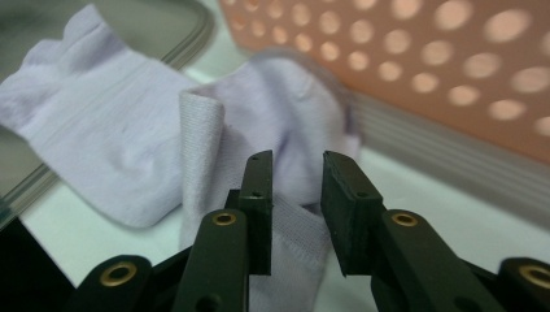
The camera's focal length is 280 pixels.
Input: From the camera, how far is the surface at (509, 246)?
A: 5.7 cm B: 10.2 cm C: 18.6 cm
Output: B
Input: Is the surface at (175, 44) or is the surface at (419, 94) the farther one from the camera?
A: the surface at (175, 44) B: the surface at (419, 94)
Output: A
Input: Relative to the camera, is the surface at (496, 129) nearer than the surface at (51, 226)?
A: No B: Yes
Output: B
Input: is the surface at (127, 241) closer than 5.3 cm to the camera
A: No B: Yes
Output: A
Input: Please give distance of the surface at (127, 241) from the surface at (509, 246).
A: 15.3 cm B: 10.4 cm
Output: A
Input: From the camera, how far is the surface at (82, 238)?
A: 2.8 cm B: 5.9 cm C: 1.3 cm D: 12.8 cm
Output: D
